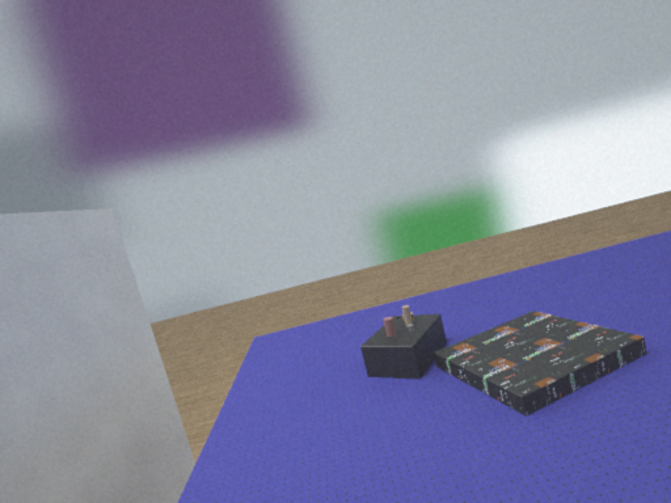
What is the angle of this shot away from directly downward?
82°
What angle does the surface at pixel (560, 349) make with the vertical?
90°
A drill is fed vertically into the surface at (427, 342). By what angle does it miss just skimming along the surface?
1°
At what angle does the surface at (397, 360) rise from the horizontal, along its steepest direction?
90°
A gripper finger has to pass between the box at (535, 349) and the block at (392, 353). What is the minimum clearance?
1.1 cm
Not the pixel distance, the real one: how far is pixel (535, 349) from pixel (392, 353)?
17.8 cm
